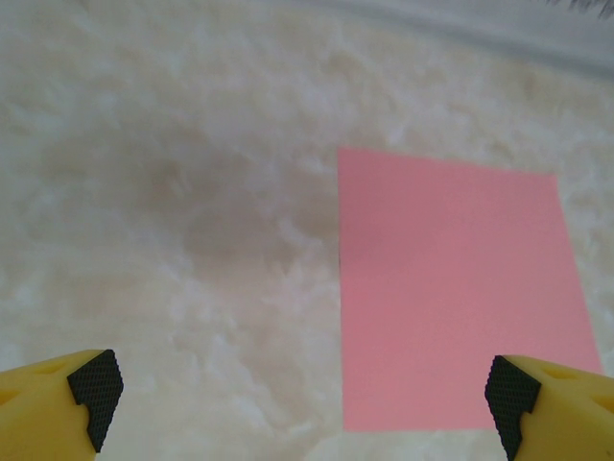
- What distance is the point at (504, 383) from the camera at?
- The depth is 87 millimetres.
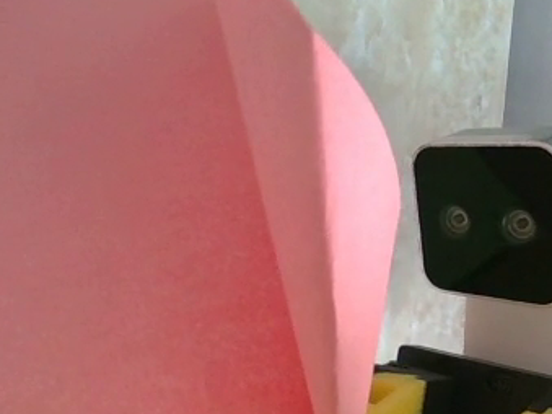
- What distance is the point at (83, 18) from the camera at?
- The depth is 180 millimetres.
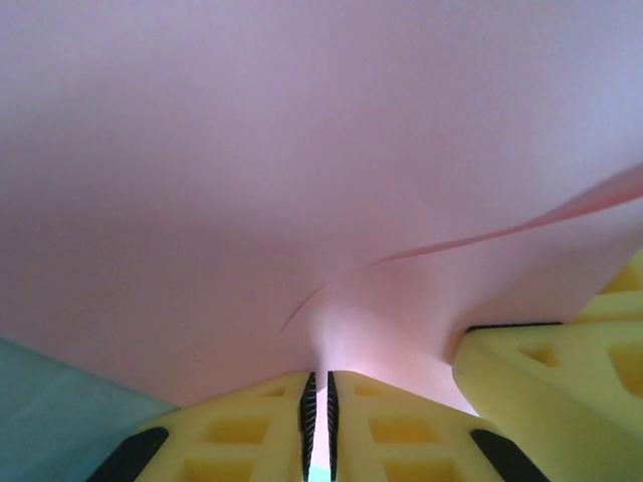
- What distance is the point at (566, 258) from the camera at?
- The depth is 78 millimetres.
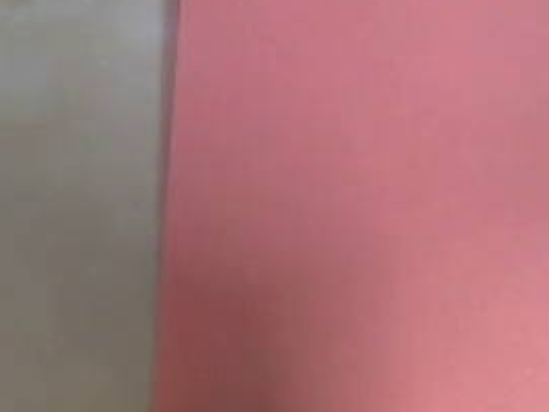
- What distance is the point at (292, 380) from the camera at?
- The depth is 82 millimetres.
